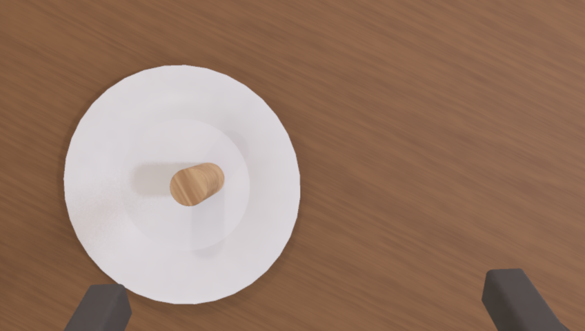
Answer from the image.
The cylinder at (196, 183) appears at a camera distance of 29.5 cm.
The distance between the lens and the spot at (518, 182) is 33.6 cm.
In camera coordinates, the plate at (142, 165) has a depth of 35.1 cm.
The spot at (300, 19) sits 33.7 cm from the camera.
